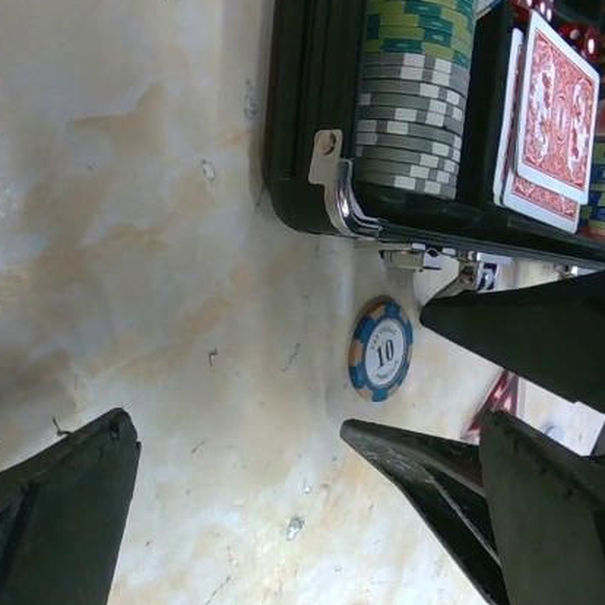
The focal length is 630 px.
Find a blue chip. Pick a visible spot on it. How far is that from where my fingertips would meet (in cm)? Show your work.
Where the fingertips would meet: pixel (306, 425), depth ≈ 14.9 cm
Blue chip: pixel (380, 349), depth ≈ 25.1 cm
Ahead = object depth - fingertip depth = 25.1 - 14.9 = 10.2 cm
Right of the fingertips ≈ 2.9 cm
Down from the fingertips ≈ -1.7 cm
Total distance = √(ahead² + right² + down²) = √(10.2² + 2.9² + (-1.7)²) = 10.7 cm
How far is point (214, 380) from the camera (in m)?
0.190
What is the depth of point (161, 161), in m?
0.164
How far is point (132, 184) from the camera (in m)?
0.159
